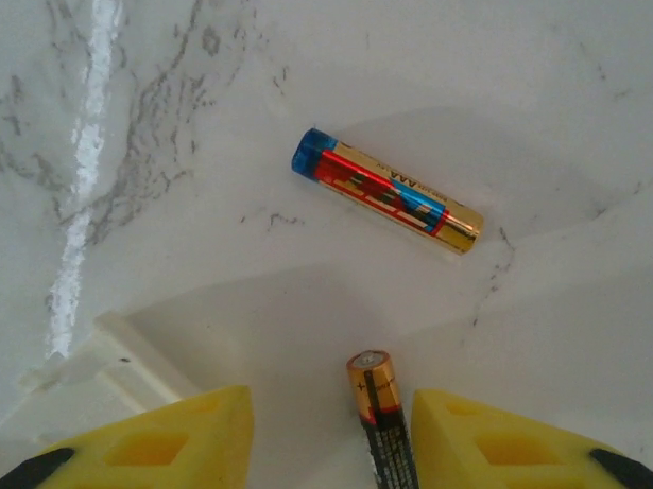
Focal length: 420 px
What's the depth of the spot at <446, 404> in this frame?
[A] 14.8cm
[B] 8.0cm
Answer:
B
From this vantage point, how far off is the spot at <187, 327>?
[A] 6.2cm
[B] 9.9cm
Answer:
B
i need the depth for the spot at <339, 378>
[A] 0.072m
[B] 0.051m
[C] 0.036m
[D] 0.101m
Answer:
D
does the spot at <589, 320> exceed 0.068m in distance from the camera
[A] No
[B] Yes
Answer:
B
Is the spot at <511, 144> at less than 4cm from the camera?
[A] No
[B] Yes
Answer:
A
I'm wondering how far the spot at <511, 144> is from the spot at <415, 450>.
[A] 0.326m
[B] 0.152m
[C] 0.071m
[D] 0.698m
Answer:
C
